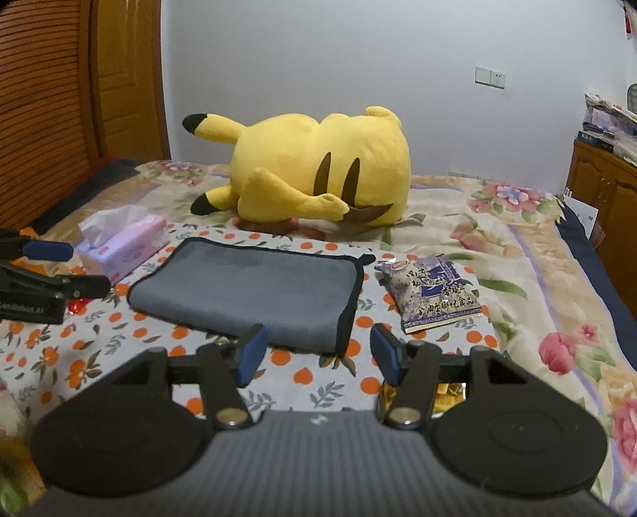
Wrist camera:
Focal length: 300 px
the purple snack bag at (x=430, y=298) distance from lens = 35.2 cm
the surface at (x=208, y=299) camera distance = 35.3 cm
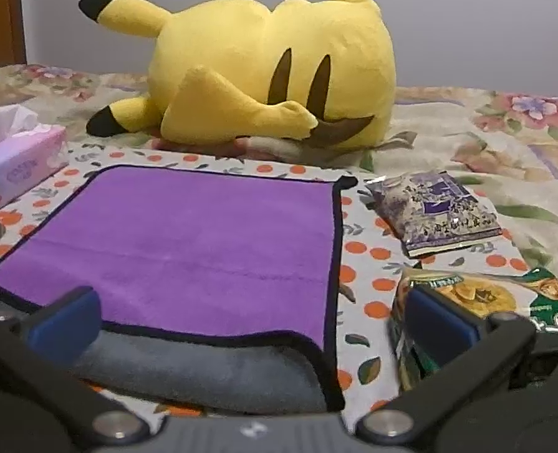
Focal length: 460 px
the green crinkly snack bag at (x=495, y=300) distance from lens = 30.6 cm
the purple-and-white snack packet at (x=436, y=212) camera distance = 44.7 cm
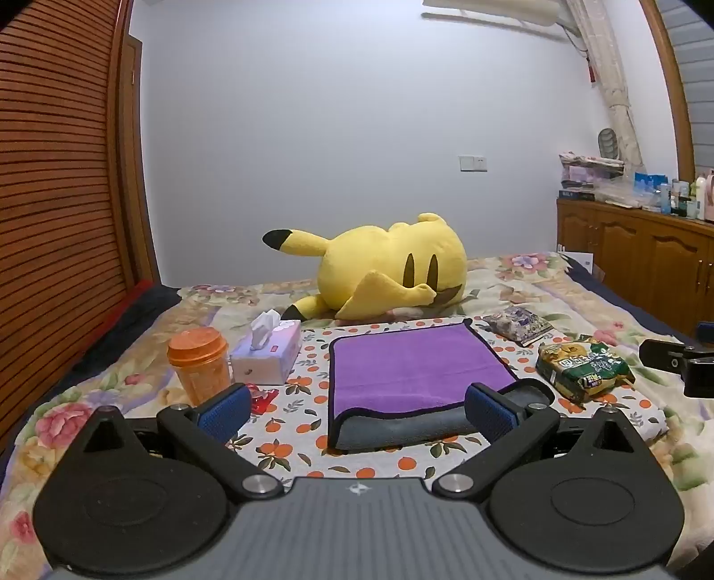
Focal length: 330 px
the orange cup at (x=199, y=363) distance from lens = 36.7 cm
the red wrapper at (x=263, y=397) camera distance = 48.6 cm
